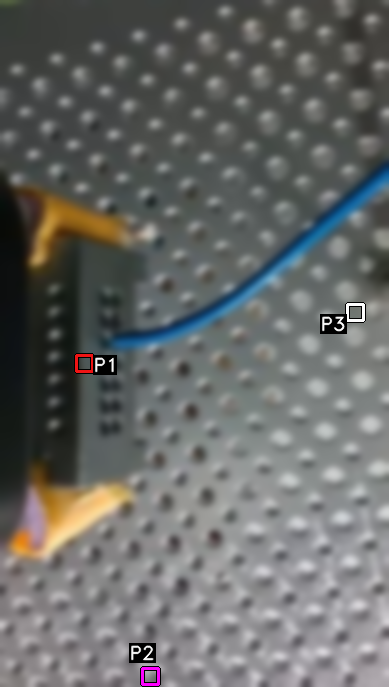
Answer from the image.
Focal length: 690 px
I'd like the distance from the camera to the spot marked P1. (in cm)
11.3 centimetres.

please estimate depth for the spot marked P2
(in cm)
33.4 centimetres.

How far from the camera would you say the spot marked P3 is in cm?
30.4 centimetres.

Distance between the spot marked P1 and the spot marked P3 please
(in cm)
21.1 centimetres.

